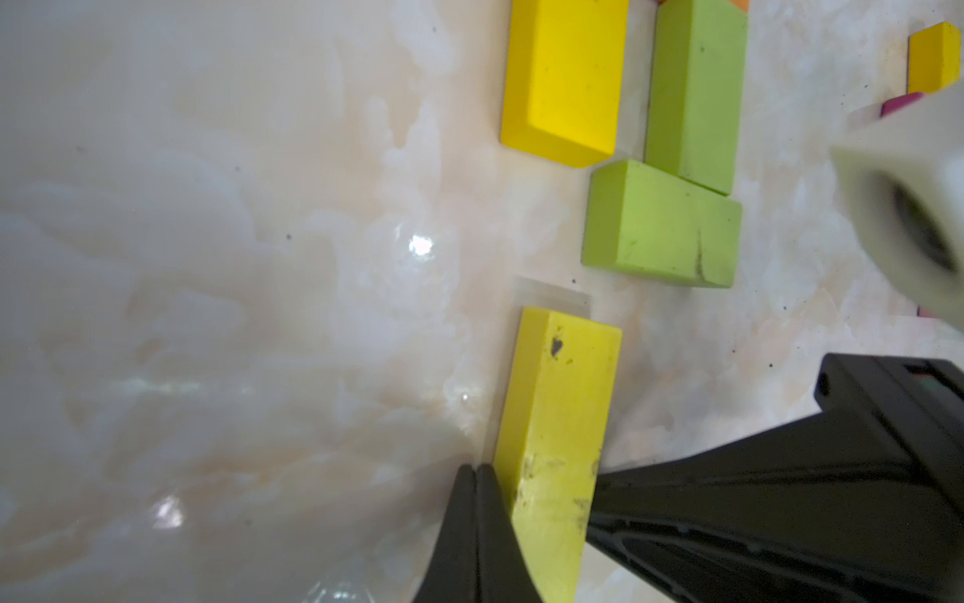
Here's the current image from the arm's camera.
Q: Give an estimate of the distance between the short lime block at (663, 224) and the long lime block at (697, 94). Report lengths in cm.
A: About 4.3cm.
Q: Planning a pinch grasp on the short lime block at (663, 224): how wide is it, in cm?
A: About 3.2cm.
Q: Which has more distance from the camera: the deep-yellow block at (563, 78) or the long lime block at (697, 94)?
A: The long lime block.
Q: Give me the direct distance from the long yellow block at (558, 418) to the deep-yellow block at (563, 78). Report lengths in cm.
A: About 8.4cm.
